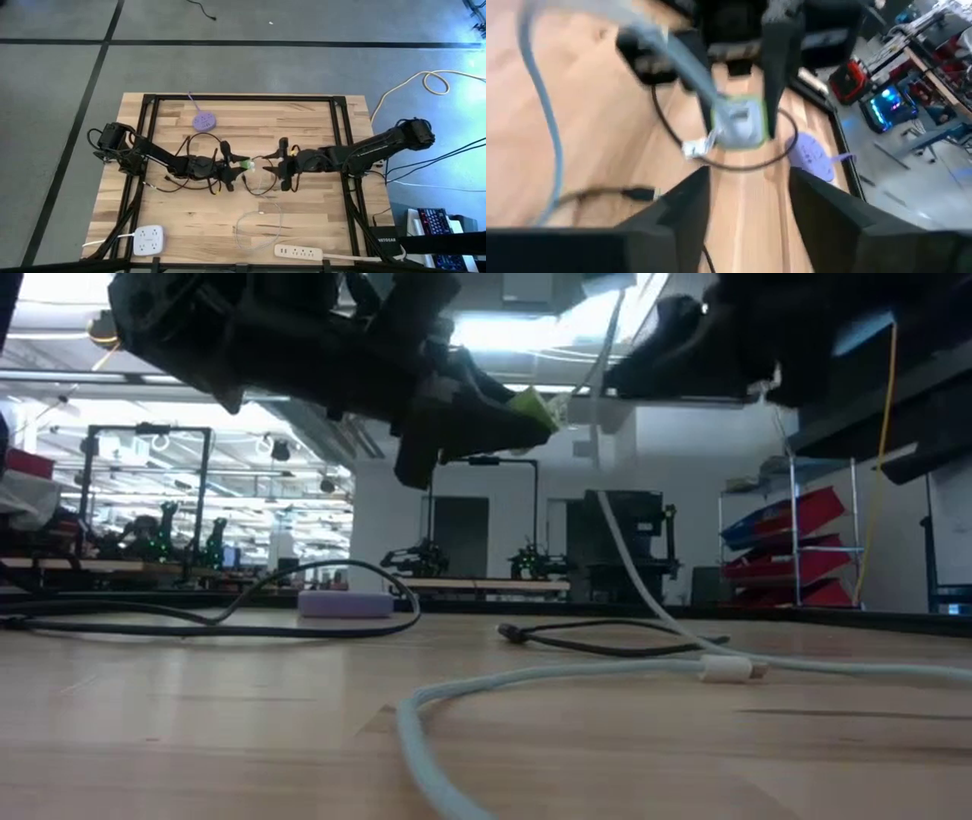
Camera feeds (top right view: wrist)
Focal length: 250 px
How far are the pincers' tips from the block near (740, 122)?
0.042 m

